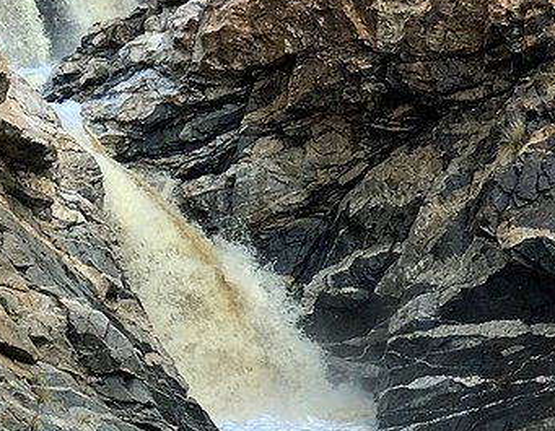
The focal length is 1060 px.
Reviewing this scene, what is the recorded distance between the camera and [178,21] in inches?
896

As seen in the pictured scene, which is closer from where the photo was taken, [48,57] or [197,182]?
[197,182]

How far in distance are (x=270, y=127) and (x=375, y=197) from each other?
111 inches

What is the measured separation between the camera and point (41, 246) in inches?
534

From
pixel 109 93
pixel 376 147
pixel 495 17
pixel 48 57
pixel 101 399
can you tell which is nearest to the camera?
pixel 101 399

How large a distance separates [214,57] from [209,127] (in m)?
1.38

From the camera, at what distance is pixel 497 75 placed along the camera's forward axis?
16.2m

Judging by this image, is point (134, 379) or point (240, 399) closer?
point (134, 379)

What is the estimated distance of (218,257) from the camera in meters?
19.1

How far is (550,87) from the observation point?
1475 cm

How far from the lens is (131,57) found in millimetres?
23175

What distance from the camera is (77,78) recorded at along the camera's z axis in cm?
2374

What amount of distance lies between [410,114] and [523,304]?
4.96 metres

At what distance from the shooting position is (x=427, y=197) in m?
16.7

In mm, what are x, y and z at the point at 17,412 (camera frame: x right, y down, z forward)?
(-2760, 2085, 10949)

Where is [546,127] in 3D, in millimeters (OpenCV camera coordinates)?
(3573, -1161, 14449)

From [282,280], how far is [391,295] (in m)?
3.18

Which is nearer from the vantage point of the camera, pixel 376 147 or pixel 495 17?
pixel 495 17

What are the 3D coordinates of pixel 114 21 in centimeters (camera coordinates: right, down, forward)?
(-380, -450, 2470)

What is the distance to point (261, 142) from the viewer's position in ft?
65.7

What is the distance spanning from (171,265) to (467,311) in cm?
573

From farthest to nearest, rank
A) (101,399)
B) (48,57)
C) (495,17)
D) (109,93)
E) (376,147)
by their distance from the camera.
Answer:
(48,57) > (109,93) > (376,147) > (495,17) > (101,399)

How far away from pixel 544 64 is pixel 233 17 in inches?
270
